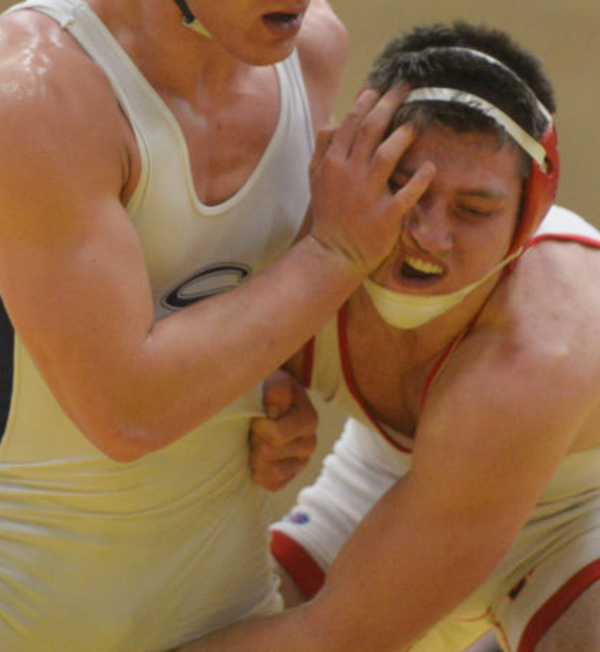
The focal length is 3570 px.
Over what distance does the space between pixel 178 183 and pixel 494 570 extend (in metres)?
1.24

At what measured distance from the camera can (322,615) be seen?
6283 millimetres

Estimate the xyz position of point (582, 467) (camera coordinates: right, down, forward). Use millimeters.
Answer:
(547, 273, 6919)

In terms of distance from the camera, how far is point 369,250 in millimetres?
5878

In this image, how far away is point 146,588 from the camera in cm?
645

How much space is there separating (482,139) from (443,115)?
81 mm

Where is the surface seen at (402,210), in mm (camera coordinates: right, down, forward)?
(167, -189, 5843)

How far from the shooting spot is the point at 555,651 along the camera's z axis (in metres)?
6.72

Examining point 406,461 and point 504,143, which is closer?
point 504,143

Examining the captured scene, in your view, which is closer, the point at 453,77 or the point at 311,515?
the point at 453,77

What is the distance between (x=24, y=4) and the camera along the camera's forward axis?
6.04m

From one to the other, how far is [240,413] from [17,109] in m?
1.11

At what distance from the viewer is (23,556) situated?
622cm

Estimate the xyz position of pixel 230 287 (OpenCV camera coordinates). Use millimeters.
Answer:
(-124, -70, 6370)

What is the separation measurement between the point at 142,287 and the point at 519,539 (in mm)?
1599

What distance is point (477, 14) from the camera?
2196cm

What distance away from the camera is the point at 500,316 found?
20.6 ft

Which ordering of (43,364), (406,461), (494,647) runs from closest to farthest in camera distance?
(43,364) < (406,461) < (494,647)

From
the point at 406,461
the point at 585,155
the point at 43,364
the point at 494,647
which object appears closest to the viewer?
the point at 43,364

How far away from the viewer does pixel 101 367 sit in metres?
5.66

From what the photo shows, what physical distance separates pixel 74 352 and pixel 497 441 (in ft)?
2.62

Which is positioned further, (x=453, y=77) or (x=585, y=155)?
(x=585, y=155)

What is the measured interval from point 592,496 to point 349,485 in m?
0.76
